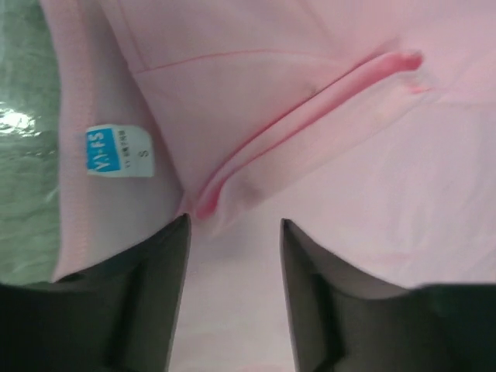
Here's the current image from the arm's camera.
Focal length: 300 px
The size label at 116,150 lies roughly 6.5 cm from the fingertips.
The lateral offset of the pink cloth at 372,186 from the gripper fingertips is 10.3 cm to the right.
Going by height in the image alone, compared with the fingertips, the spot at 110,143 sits higher.
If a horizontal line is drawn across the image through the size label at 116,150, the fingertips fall below it.
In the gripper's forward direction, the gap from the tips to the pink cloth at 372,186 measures 7.2 cm.
